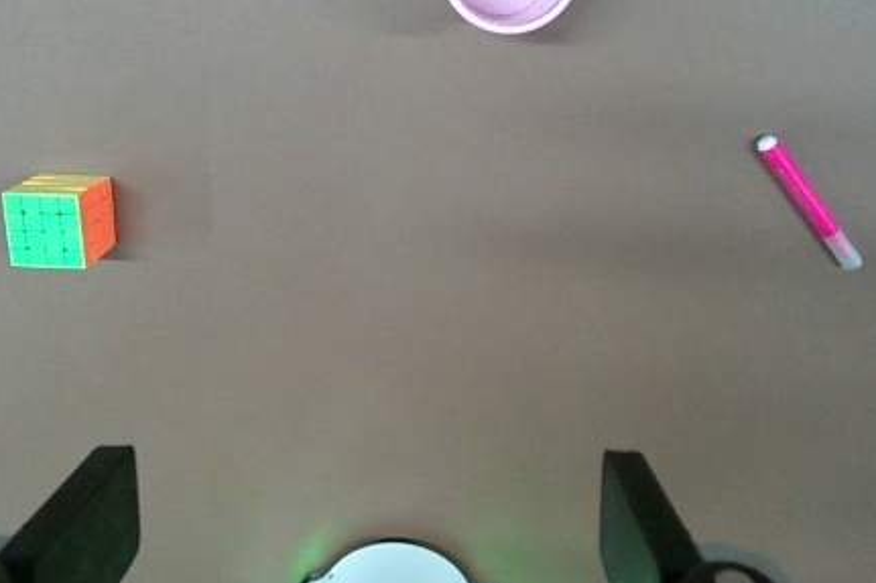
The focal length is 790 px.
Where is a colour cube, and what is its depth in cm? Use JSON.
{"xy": [57, 212], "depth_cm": 59.1}
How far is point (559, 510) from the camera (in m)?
0.710
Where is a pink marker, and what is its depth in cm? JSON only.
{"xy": [771, 151], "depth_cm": 60.3}
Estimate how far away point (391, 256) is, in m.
0.650
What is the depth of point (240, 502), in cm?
72.3
